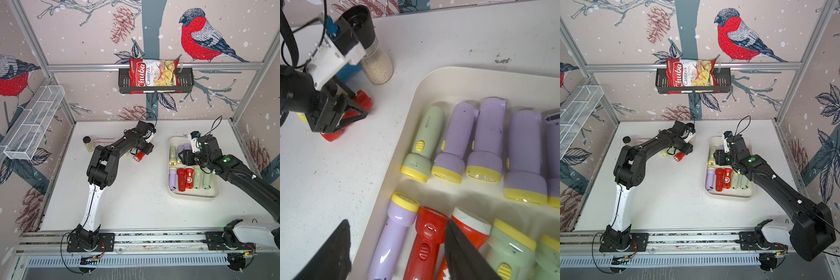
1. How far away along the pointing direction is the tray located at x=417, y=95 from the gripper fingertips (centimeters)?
19.0 centimetres
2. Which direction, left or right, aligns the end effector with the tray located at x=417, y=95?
right
